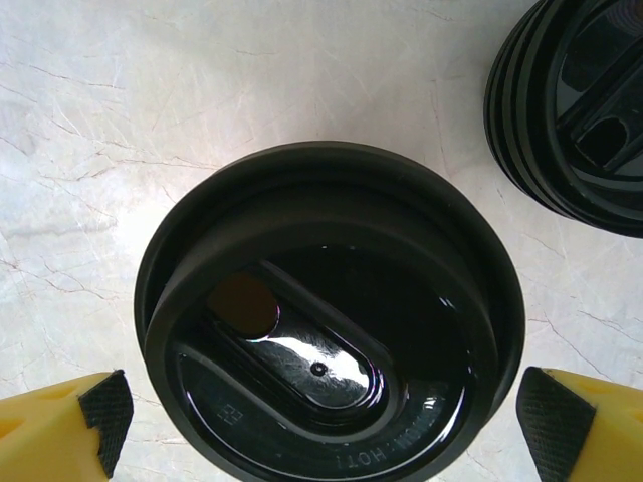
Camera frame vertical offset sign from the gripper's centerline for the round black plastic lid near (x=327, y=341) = up
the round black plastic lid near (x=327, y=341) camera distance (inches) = 3.1
